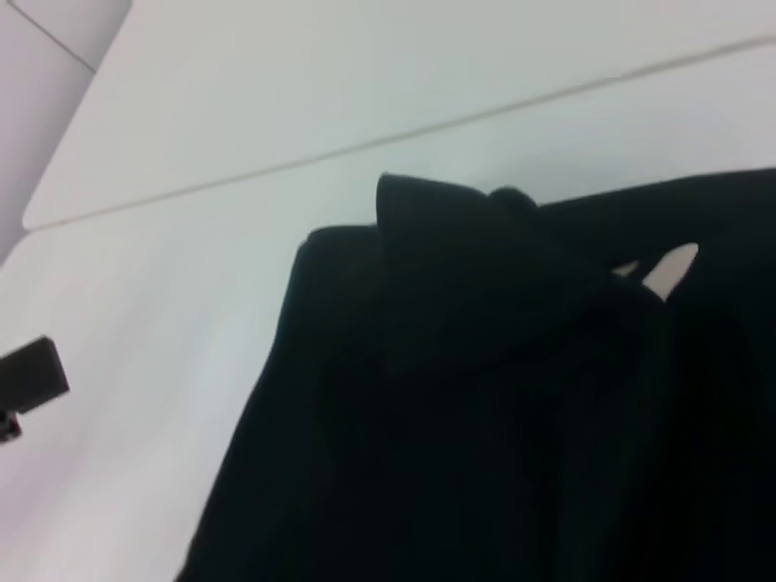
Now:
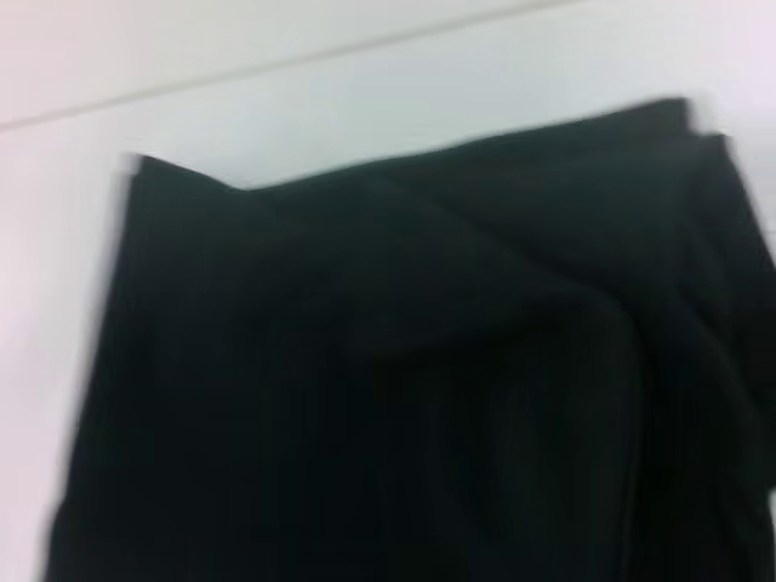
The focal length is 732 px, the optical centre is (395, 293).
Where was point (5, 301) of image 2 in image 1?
[211, 374]
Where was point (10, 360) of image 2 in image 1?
[212, 447]
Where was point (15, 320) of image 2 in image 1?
[221, 398]
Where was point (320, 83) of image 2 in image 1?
[624, 113]
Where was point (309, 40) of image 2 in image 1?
[603, 65]
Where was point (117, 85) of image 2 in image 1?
[349, 134]
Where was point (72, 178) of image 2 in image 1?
[294, 236]
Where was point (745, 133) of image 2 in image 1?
out of view
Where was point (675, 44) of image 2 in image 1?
out of view
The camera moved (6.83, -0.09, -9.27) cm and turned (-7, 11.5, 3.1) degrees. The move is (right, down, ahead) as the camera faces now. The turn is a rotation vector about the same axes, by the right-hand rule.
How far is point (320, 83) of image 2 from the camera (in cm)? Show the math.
In image 1: (624, 113)
Lens distortion: small
With the camera's turn undone = (624, 113) rotated by (7, -11.5, -3.1) degrees = (464, 16)
Disparity in x = 464 - 320 = 144 px
Pixels from centre = 464 - 395 = 69 px
Depth = (focal length * move right - pixels from centre * move ahead) / disparity = (732 * 6.83 - 69 * (-9.27)) / 144 = (4999.56 - (-639.63)) / 144 = 5639.19 / 144 = 39.2 cm
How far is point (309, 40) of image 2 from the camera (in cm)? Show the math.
In image 1: (603, 65)
Lens distortion: small
With the camera's turn undone = (603, 65) rotated by (7, -11.5, -3.1) degrees = (442, -35)
Disparity in x = 442 - 309 = 133 px
Pixels from centre = 442 - 395 = 47 px
Depth = (focal length * move right - pixels from centre * move ahead) / disparity = (732 * 6.83 - 47 * (-9.27)) / 133 = (4999.56 - (-435.69)) / 133 = 5435.25 / 133 = 40.9 cm
